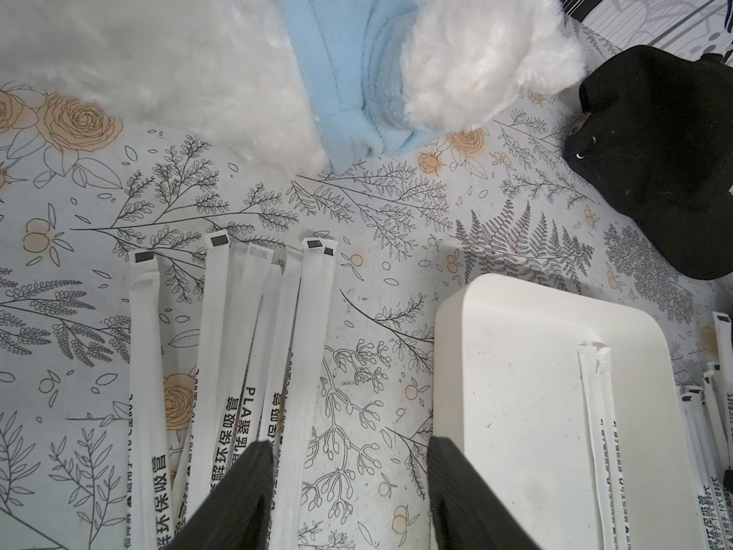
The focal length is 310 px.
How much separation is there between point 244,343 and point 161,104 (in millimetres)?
113

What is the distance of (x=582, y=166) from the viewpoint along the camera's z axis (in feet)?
1.056

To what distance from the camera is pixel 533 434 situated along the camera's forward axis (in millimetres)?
228

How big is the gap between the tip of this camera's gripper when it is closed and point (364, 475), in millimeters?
104

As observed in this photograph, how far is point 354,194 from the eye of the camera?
0.735ft

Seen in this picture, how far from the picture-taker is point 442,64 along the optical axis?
0.116m

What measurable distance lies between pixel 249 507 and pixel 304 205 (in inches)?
6.48

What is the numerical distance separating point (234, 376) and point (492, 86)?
17.1 cm

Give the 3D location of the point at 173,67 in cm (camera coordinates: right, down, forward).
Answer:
(-6.4, -6.4, 9.8)

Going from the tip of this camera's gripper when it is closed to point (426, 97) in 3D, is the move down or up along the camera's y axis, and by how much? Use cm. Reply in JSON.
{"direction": "up", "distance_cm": 11.6}

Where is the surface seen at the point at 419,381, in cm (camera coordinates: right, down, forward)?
(3.5, 6.6, 20.9)

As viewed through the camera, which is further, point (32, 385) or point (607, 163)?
point (607, 163)

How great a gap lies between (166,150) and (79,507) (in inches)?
6.94

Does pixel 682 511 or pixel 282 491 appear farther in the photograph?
pixel 682 511

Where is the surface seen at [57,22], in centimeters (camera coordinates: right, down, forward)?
(-8.0, -6.1, 7.5)

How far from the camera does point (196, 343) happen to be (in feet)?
0.535

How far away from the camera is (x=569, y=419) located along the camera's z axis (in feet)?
0.795

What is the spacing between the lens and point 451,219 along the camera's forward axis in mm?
253

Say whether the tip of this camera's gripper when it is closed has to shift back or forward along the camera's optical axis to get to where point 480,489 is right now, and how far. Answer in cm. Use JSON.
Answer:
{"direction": "back", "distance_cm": 2.1}

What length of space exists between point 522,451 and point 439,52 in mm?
231

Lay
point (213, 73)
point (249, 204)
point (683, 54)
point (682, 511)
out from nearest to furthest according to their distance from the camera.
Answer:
point (213, 73), point (249, 204), point (682, 511), point (683, 54)

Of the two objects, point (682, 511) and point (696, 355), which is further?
point (696, 355)

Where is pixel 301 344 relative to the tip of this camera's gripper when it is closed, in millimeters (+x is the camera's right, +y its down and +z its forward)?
(-32, -12, 86)

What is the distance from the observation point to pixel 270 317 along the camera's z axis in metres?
0.177

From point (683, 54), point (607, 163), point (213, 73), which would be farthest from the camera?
point (683, 54)

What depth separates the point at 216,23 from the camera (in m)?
0.105

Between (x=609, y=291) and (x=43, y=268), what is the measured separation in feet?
1.371
